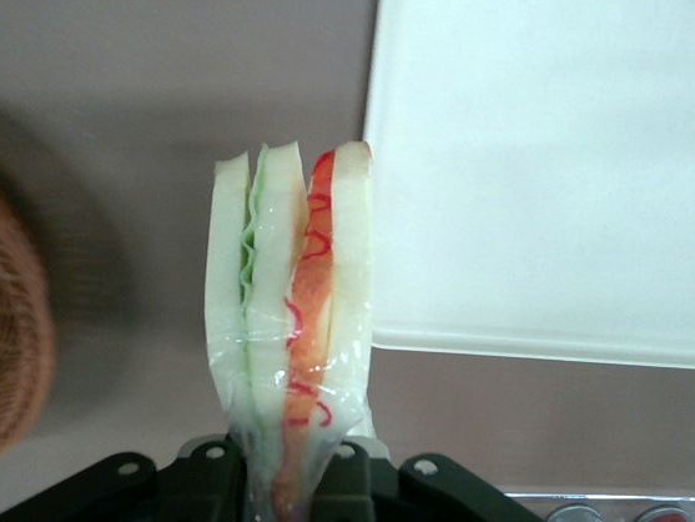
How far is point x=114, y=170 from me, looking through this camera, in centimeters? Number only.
31.7
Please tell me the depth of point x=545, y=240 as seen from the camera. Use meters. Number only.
0.351
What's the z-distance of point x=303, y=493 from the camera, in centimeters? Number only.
10.7
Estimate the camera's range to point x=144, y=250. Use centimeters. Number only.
34.0
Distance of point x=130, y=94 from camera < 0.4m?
yes
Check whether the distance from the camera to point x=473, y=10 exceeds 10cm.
yes
